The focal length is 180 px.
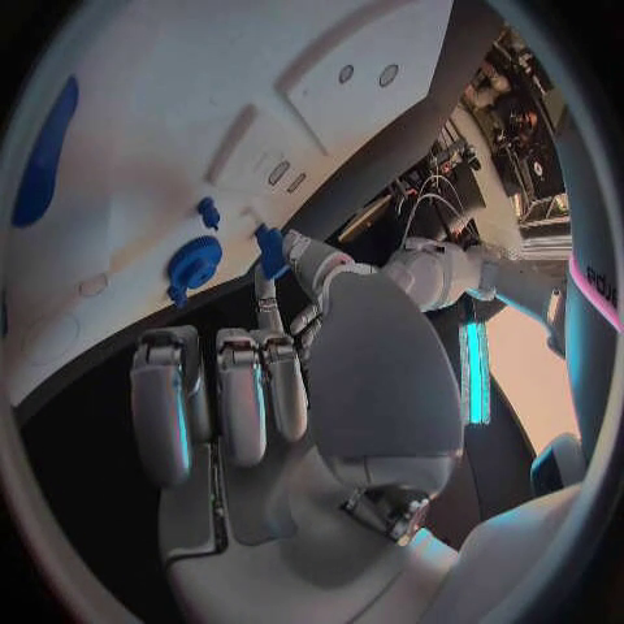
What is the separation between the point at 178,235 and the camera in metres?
0.120

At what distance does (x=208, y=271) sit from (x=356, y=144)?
0.213 metres

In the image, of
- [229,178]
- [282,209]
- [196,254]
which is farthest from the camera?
[282,209]

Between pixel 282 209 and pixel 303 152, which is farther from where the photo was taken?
pixel 282 209

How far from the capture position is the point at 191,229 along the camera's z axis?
12.8cm

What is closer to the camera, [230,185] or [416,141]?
[230,185]

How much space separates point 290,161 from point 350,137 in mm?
79

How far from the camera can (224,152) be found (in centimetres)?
8.9

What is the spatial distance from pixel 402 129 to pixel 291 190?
8.27 inches

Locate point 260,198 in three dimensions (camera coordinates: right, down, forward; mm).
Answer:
(-48, -96, 166)

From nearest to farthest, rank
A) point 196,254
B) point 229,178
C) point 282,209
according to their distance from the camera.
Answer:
point 229,178 < point 196,254 < point 282,209

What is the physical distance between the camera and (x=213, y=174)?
0.320ft

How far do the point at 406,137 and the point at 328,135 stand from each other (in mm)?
223

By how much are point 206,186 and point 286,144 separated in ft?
0.221

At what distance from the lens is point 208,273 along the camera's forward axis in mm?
170

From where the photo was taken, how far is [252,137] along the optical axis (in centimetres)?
8.9

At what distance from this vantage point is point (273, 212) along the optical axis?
0.211 metres

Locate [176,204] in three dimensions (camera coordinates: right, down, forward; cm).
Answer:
(-9.2, -6.1, 9.5)

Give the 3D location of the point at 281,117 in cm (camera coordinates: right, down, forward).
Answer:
(-1.8, -10.8, 9.2)

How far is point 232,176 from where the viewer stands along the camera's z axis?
106mm

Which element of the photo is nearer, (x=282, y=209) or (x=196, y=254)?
(x=196, y=254)

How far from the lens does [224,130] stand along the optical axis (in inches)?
3.01

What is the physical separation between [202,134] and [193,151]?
0.010 meters
